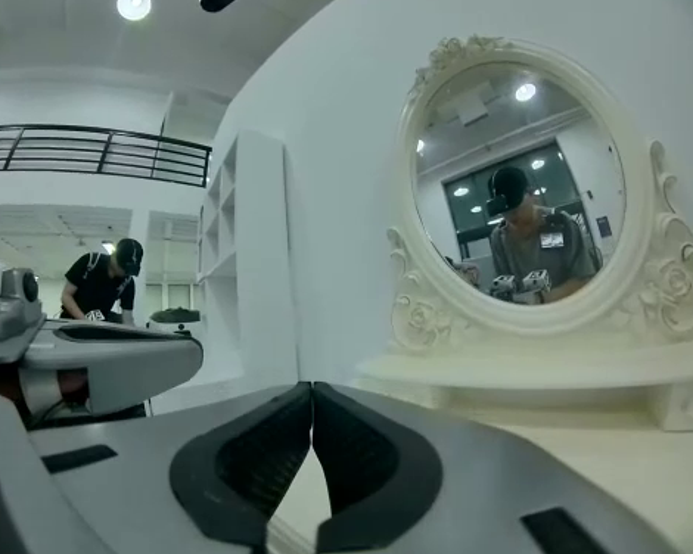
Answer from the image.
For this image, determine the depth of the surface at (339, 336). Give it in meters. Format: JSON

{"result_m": 0.740}

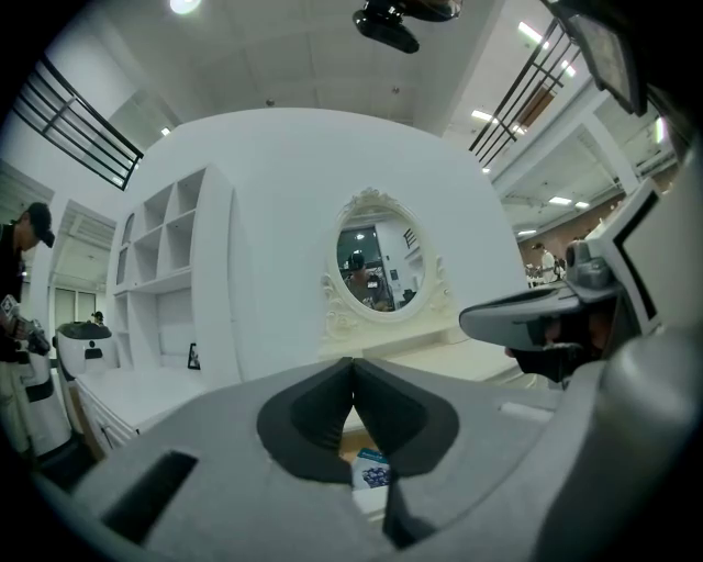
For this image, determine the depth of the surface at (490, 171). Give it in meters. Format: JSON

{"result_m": 1.063}

